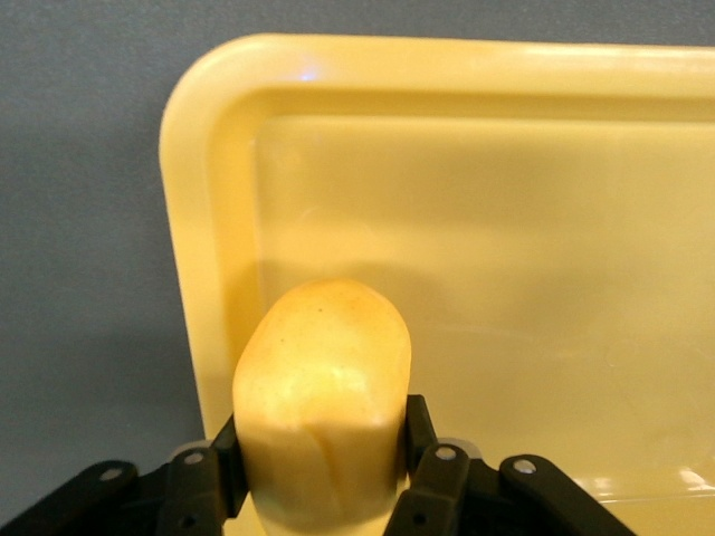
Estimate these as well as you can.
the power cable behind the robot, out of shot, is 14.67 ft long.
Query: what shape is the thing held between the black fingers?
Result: it's a rounded, elongated oval shape.
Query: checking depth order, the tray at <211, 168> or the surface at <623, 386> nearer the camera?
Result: tray at <211, 168>
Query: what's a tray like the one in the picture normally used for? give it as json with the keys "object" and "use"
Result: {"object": "tray", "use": "carrying or holding food and other items"}
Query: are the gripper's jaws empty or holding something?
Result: holding something
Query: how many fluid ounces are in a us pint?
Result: 16 fluid ounces
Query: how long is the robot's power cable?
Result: the power cable is 14.67 ft long.
